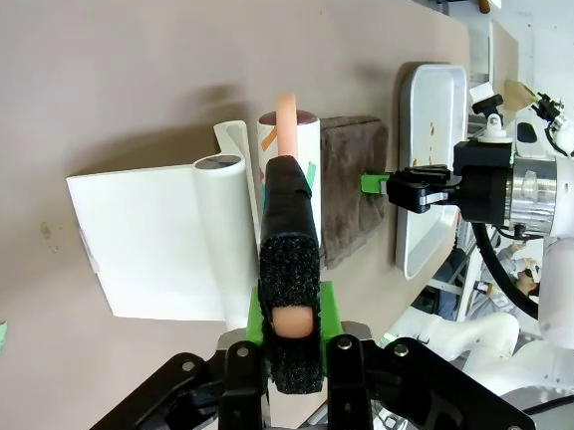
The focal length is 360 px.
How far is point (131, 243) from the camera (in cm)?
19.6
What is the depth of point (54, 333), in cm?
19.0
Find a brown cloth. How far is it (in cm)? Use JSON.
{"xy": [353, 140], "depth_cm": 38.7}
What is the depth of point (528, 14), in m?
2.51
